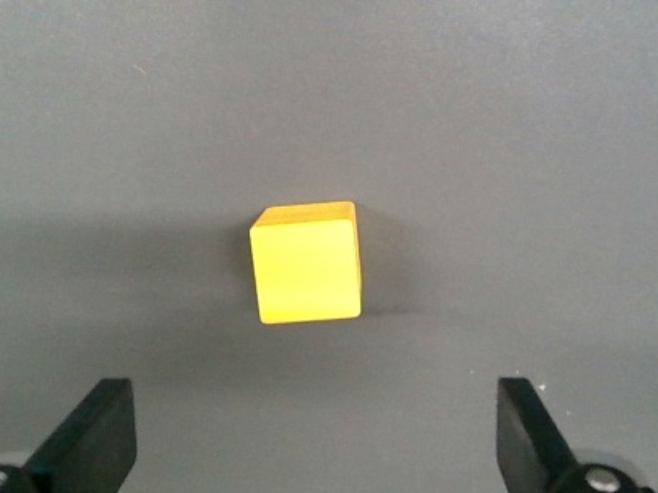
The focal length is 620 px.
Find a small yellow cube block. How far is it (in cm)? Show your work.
Position in the image: (303, 263)
Edges: (302, 205), (311, 320)
Size in the image = sqrt((311 - 302)^2 + (320 - 205)^2) = 115 px
Real size: about 6.0 cm
Distance = focal length * real size / size in the image = 620 * 6.0 / 115 = 32.3 cm
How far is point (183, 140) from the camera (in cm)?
34.3
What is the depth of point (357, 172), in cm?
34.4
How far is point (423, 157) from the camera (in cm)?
34.2
